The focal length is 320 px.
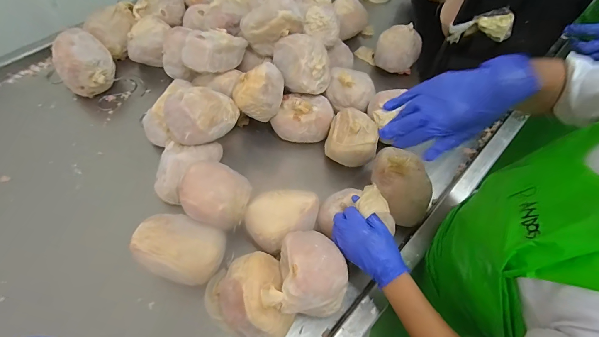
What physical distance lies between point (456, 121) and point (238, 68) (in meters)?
0.559

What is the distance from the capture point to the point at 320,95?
764mm

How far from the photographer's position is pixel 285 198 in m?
0.582

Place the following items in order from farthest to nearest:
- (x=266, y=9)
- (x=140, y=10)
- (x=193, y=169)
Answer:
(x=140, y=10)
(x=266, y=9)
(x=193, y=169)

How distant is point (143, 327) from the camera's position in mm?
556

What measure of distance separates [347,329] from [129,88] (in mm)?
763

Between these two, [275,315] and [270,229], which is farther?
[270,229]

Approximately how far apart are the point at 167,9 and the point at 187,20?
0.054 meters

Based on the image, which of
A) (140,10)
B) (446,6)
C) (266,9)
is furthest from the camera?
(140,10)

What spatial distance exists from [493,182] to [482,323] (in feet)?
0.642

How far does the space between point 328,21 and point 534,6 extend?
43.3 centimetres

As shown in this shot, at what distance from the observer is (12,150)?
0.713m

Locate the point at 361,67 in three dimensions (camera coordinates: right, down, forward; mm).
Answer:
(186, -300, 961)

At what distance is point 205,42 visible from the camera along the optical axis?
2.221 ft

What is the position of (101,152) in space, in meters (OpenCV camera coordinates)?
(-0.445, -0.036, 0.727)

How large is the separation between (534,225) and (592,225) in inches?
2.23

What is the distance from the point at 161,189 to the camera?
0.633 m

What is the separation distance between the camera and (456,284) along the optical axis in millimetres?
487

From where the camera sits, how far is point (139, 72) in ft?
2.793

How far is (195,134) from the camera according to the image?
611 mm

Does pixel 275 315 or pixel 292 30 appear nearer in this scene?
pixel 275 315

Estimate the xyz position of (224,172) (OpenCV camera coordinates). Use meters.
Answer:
(-0.136, 0.008, 0.581)

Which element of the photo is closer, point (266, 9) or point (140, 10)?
point (266, 9)
